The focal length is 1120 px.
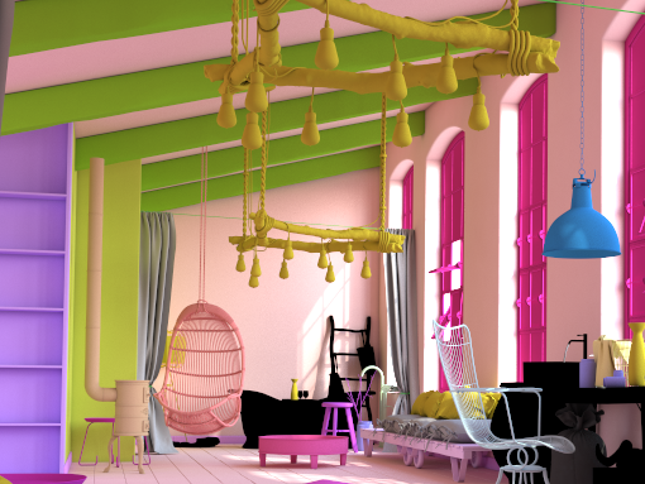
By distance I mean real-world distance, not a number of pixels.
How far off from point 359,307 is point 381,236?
479cm

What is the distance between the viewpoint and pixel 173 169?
1299cm

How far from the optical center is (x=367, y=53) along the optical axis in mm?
9321

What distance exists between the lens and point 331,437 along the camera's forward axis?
1130cm

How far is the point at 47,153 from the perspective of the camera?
9.76 metres

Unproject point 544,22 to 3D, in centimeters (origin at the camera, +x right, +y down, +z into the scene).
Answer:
(191, -188, 967)

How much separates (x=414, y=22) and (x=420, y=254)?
8.54 meters

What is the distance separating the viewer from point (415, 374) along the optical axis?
44.0 ft

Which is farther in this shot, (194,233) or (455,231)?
(194,233)

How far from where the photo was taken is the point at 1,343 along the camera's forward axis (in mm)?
9503

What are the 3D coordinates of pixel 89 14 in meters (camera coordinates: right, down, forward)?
(-1.36, -1.33, 6.88)

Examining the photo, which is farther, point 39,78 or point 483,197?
point 483,197

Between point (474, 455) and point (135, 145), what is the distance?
4.41 meters

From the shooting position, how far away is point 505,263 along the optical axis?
10830mm

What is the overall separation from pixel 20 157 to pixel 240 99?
2.12 m

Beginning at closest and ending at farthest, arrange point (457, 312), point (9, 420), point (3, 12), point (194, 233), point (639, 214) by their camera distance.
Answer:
point (3, 12) < point (639, 214) < point (9, 420) < point (457, 312) < point (194, 233)

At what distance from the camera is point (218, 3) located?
7042 mm

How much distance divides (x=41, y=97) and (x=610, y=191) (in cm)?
439

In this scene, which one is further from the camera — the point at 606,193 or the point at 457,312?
the point at 457,312

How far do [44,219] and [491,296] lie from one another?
13.9 feet

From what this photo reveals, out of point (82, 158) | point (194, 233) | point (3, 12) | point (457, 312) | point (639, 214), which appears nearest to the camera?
point (3, 12)

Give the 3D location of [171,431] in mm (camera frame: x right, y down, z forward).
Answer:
(-1974, 2491, 14787)

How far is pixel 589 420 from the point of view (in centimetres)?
774
